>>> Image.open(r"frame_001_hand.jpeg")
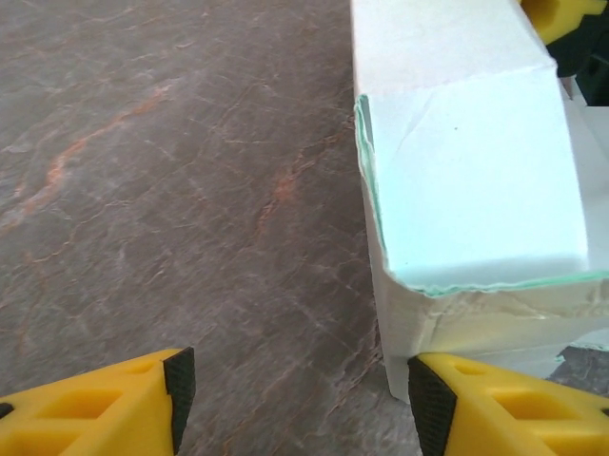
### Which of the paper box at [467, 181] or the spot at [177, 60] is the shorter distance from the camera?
the paper box at [467, 181]

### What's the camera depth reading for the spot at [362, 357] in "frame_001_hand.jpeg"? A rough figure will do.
about 145 millimetres

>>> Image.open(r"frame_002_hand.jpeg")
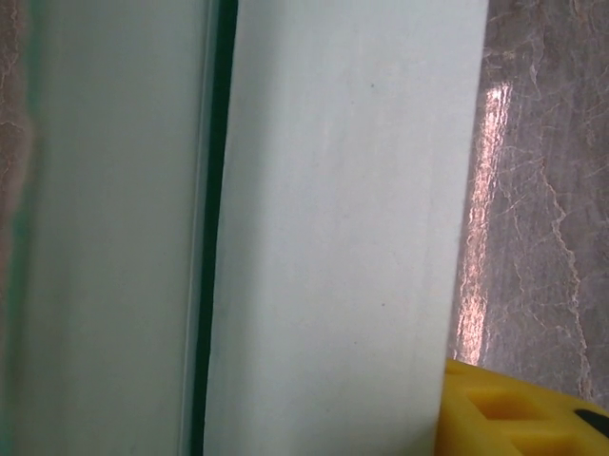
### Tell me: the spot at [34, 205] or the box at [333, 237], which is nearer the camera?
the box at [333, 237]

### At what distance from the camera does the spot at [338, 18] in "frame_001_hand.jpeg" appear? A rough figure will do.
about 291 millimetres

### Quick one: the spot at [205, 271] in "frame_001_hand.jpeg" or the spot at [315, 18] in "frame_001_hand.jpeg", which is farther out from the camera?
the spot at [315, 18] in "frame_001_hand.jpeg"

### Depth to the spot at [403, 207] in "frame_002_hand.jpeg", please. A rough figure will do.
about 65 millimetres

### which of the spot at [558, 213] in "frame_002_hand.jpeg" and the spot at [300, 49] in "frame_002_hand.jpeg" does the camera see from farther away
the spot at [558, 213] in "frame_002_hand.jpeg"

